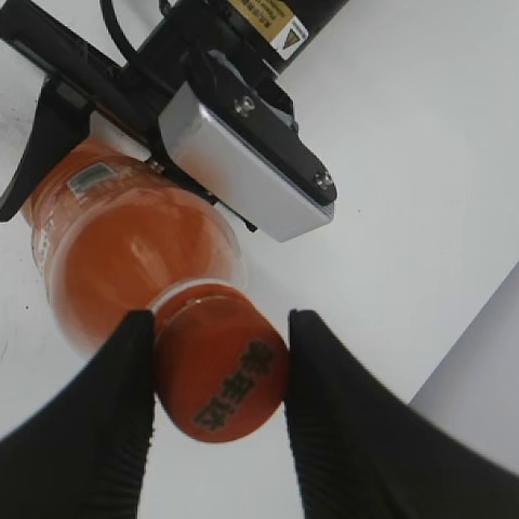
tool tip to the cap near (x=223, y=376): 1.5 cm
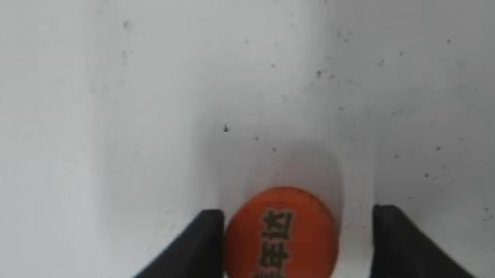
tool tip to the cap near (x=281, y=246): 1.3 cm
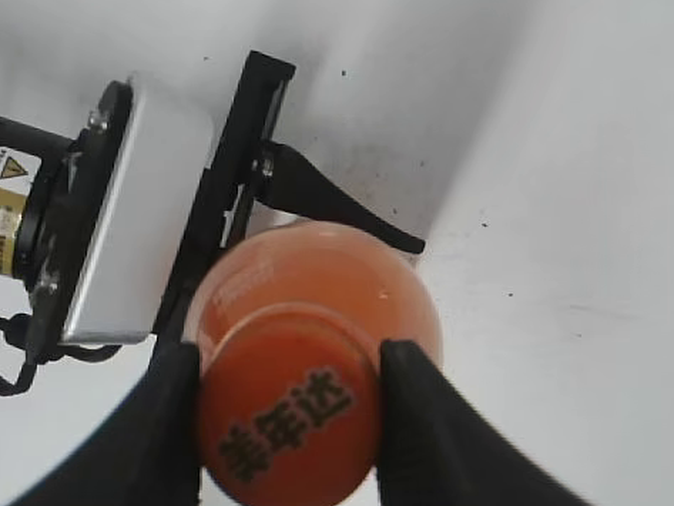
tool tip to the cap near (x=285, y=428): 1.5 cm
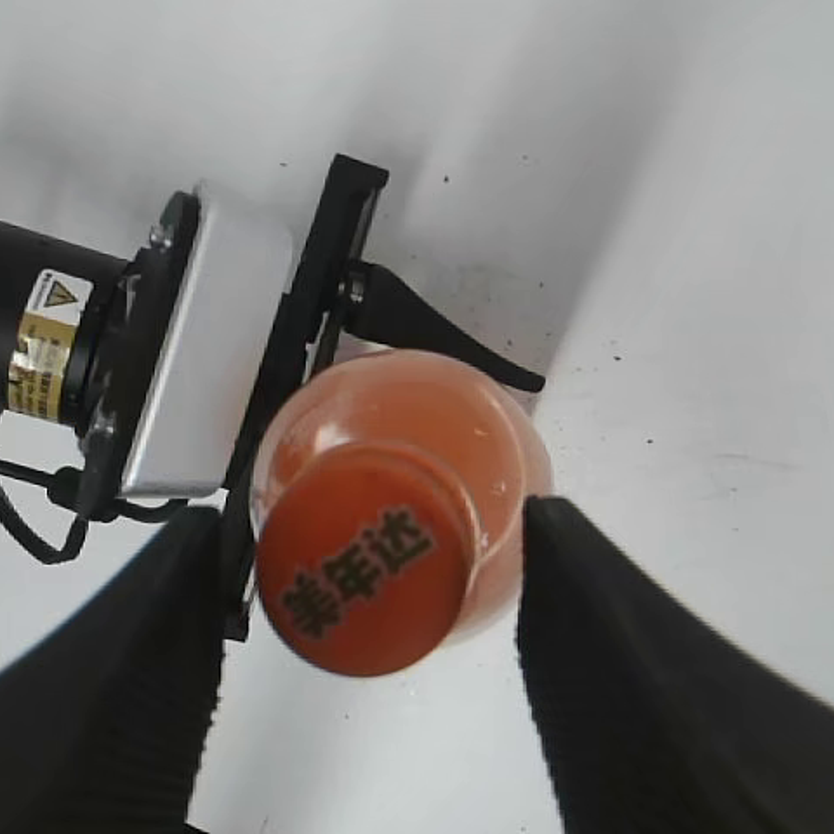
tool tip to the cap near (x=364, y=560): 1.3 cm
